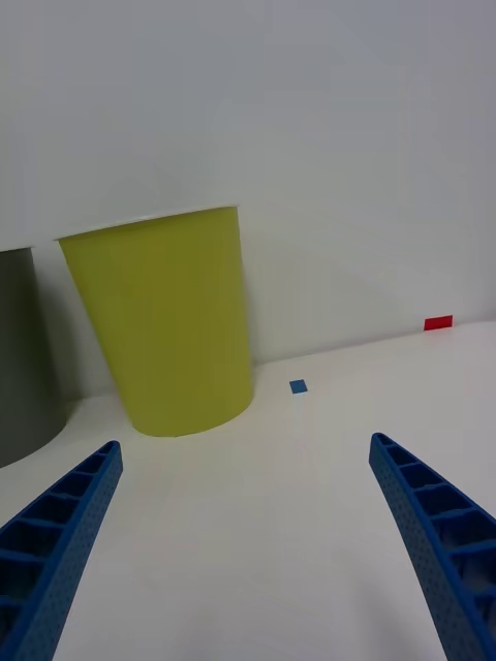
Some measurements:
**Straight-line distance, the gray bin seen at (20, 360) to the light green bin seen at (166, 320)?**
about 18.2 cm

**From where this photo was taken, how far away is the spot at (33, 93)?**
about 48.7 cm

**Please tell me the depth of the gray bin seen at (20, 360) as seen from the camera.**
about 44.8 cm

